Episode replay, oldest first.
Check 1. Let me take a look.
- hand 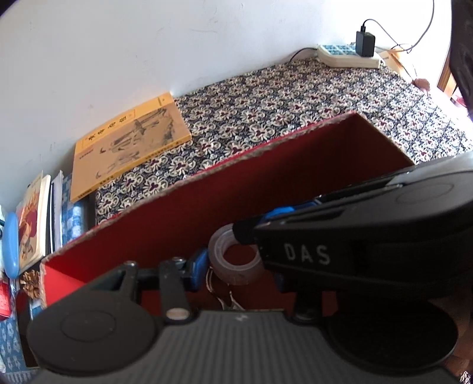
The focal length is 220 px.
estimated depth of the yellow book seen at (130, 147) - 33.9cm
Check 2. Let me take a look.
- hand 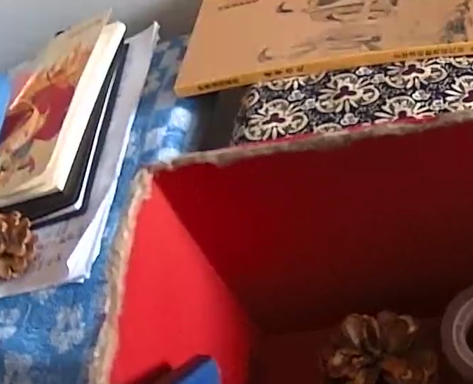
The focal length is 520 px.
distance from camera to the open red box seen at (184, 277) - 17.5cm
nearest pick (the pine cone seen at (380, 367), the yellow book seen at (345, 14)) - The pine cone
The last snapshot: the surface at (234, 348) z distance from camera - 20.8cm
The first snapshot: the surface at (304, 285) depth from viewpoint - 7.8cm
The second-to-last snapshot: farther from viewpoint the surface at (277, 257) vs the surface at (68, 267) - The surface at (68, 267)
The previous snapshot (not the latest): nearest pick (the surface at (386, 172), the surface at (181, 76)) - The surface at (386, 172)
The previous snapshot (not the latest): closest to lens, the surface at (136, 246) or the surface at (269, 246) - The surface at (269, 246)
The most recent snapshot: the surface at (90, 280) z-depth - 33.2cm
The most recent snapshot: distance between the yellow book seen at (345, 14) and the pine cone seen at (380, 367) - 29.1cm
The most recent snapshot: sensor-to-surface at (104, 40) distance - 46.3cm
